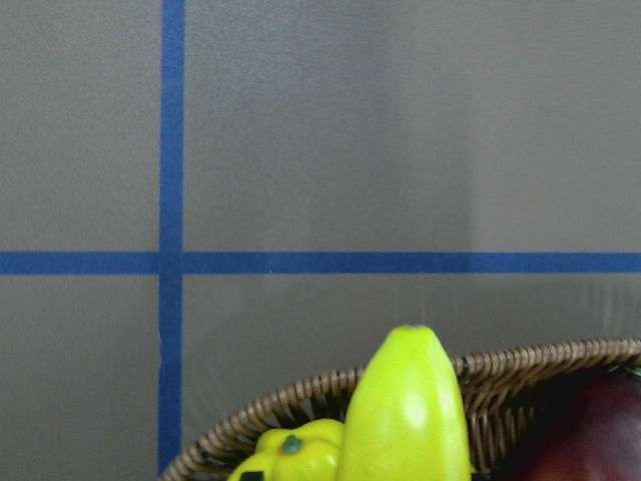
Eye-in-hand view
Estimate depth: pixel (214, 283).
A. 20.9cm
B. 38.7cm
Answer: A
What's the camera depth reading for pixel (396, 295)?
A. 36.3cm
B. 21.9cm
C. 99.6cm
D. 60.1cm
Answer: B
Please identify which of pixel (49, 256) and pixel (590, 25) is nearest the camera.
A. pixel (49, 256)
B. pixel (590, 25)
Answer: A
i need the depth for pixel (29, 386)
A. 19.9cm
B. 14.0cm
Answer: A
